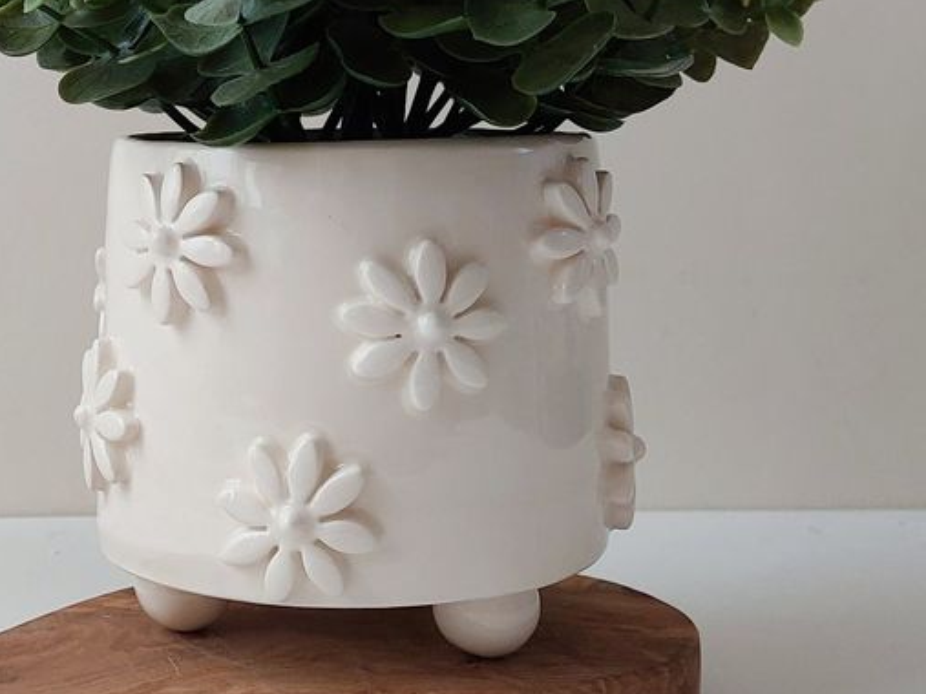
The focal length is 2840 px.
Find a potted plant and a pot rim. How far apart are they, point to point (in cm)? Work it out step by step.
Potted plant: pixel (364, 42), depth ≈ 70.2 cm
Pot rim: pixel (362, 147), depth ≈ 68.6 cm
Difference across the image ≈ 2.6 cm
Depth difference = 70.2 - 68.6 = 1.6 cm
Straight-line distance = sqrt(difference across the image^2 + depth difference^2) = sqrt(2.6^2 + 1.6^2) = 3.1 cm
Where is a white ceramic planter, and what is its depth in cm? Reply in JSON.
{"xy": [358, 377], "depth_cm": 68.5}
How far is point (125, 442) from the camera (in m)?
0.718
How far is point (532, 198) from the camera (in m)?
0.700
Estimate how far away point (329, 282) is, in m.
0.687
